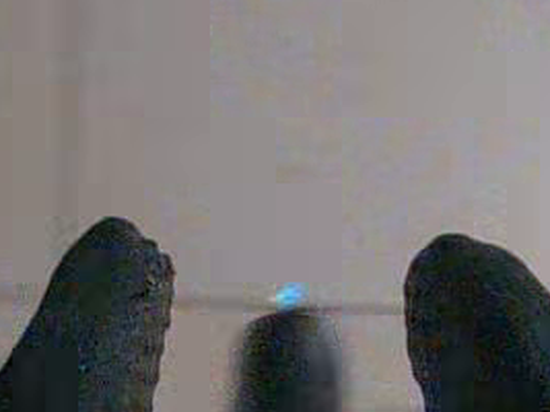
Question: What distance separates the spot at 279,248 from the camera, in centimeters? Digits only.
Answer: 60.6

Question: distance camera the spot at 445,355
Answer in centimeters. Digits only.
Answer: 9.1

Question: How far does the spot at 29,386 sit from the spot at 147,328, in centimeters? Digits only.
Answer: 2.0

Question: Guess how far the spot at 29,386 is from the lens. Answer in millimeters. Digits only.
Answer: 71

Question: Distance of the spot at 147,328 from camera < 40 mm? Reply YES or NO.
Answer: NO

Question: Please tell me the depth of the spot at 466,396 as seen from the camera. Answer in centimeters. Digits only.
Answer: 8.5

